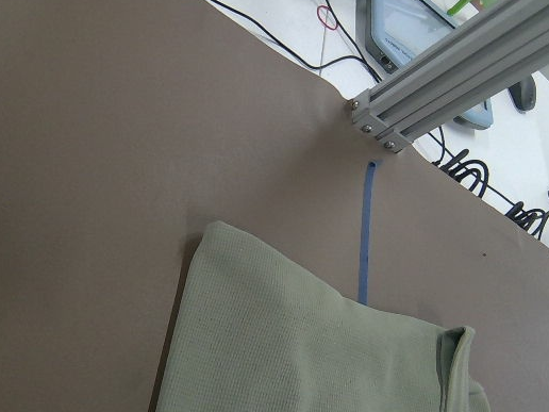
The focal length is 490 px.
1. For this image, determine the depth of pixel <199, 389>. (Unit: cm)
28.8 cm.
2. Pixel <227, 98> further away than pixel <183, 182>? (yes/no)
Yes.
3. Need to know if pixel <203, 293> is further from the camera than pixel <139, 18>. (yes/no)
No.
